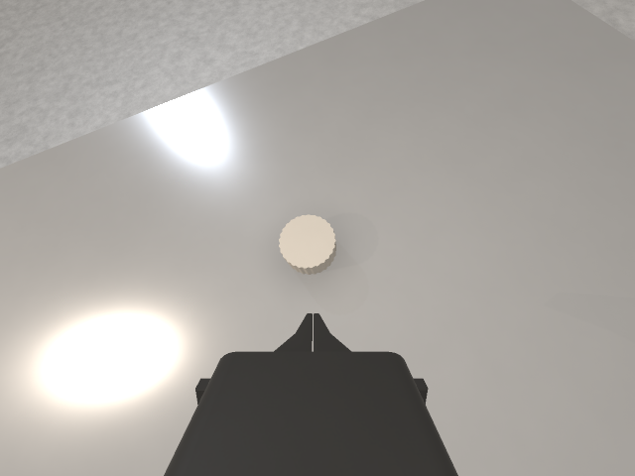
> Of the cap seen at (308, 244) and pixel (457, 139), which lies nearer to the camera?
The cap seen at (308, 244).
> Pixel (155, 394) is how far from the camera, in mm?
246 millimeters.
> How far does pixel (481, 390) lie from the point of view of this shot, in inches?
8.7 inches.
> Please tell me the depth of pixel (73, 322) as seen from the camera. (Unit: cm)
28.0 centimeters.
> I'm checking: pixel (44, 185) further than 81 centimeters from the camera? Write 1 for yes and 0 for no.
0
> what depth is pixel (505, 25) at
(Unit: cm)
38.0 centimeters.
